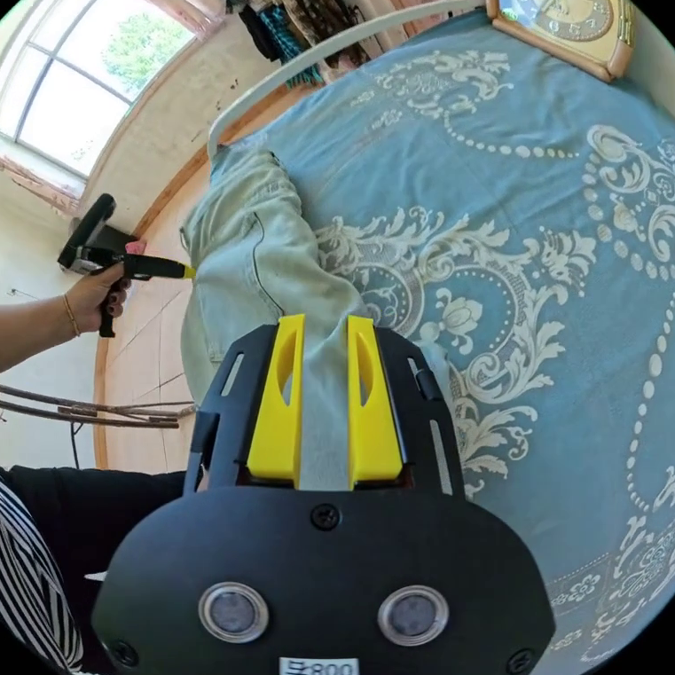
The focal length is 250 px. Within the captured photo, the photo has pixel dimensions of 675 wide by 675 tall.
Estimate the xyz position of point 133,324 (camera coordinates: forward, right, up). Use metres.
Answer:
(2.453, -2.529, 0.145)

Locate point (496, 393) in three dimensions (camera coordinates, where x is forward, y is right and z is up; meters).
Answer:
(0.213, 0.155, -0.055)

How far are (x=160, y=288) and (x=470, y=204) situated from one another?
9.283 ft

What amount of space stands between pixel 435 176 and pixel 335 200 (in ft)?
0.507

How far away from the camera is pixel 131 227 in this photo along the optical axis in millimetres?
2968

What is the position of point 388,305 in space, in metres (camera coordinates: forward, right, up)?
(0.281, 0.059, 0.036)

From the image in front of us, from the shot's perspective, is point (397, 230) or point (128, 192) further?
point (128, 192)

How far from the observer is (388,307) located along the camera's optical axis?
280mm

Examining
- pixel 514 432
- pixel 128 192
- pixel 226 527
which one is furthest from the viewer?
pixel 128 192

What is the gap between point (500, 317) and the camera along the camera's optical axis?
0.733 ft

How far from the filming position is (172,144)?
2.133 metres

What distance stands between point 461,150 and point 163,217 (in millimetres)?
3917

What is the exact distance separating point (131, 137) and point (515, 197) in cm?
389.0

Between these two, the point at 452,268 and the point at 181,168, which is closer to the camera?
the point at 452,268

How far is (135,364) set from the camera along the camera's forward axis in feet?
7.218

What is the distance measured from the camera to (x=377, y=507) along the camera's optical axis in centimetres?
4.8

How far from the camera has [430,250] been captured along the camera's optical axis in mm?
270

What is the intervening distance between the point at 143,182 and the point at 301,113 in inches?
142.90

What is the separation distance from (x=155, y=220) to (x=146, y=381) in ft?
8.731

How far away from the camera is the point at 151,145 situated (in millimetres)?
2004

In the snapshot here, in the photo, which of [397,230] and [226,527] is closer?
[226,527]

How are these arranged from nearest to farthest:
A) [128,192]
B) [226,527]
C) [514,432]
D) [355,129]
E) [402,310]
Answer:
[226,527]
[514,432]
[402,310]
[355,129]
[128,192]

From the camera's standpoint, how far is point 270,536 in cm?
4.1
